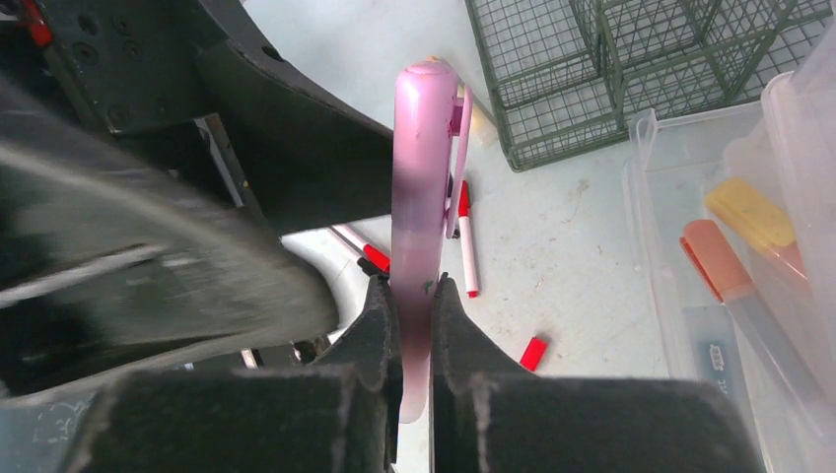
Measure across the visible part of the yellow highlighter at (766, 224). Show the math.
Actual size ~ 2.4 cm
Edge pixels: (750, 246), (779, 209)
Size in the image = sqrt((779 - 750)**2 + (246 - 209)**2) = 47 px
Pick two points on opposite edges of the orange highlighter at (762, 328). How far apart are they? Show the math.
Actual size ~ 1.7 cm
Edge pixels: (747, 338), (776, 319)
Size in the image = sqrt((776 - 747)**2 + (338 - 319)**2) = 35 px
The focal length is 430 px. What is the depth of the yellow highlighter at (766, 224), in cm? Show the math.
Depth = focal length * actual size / size in the image = 430 * 2.4 / 47 = 22.0 cm
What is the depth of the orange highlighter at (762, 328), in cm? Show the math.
Depth = focal length * actual size / size in the image = 430 * 1.7 / 35 = 20.9 cm
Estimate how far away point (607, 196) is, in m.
0.35
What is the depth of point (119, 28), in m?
0.12
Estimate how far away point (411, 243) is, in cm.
11.4
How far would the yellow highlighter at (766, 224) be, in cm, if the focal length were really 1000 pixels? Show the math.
Depth = focal length * actual size / size in the image = 1000 * 2.4 / 47 = 51.1 cm
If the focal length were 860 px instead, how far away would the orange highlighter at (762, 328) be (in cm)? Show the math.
Depth = focal length * actual size / size in the image = 860 * 1.7 / 35 = 41.8 cm
